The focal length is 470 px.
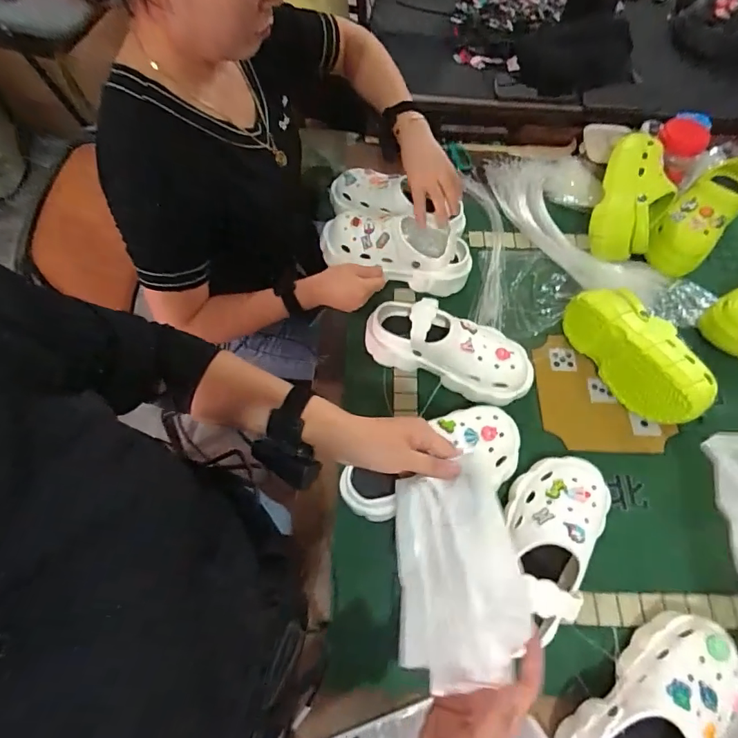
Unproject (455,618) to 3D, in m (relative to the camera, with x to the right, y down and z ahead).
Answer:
(0.072, 0.207, 0.391)

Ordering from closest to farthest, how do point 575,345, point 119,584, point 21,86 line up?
point 119,584 < point 575,345 < point 21,86

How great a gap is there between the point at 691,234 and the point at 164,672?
98.7cm

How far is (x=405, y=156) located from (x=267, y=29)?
1.006 ft

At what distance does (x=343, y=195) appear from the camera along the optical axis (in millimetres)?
890

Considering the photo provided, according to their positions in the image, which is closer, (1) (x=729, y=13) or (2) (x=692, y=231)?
(2) (x=692, y=231)

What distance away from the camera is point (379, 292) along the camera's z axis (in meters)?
0.786

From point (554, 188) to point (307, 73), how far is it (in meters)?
0.534

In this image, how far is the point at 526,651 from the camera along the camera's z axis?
1.203 ft

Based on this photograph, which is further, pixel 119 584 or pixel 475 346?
pixel 475 346

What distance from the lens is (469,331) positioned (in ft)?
2.399

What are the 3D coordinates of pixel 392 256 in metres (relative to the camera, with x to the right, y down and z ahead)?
(0.040, -0.193, 0.813)

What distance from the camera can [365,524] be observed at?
0.671 metres

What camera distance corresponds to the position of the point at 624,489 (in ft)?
2.308

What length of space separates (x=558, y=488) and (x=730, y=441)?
21.7cm

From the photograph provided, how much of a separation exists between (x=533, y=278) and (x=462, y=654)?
684mm

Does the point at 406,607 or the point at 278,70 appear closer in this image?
the point at 406,607

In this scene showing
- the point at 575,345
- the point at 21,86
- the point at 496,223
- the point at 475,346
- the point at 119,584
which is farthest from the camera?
the point at 21,86

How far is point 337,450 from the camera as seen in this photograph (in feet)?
1.465

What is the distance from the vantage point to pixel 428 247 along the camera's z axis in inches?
31.62

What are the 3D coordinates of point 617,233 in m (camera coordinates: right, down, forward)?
(0.456, -0.249, 0.868)

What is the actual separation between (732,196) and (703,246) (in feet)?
0.432

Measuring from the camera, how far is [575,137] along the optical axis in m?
1.007
